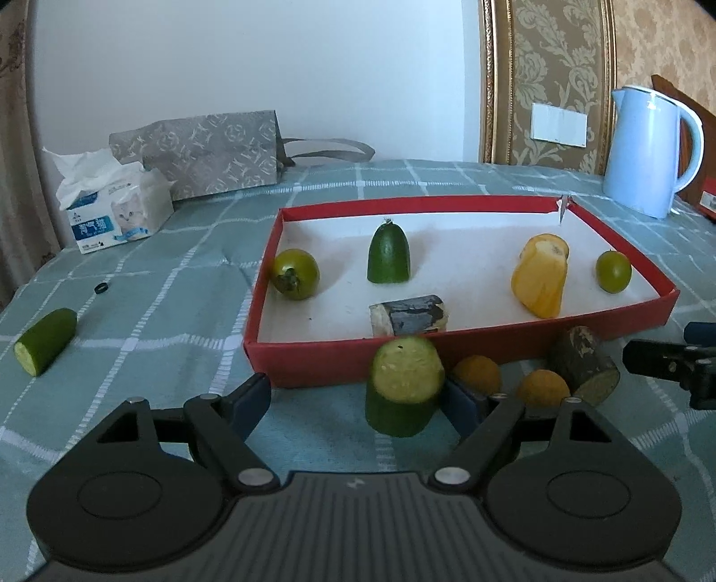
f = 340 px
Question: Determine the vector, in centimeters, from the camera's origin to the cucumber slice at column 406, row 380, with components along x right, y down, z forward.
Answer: (1.9, 3.1, 12.2)

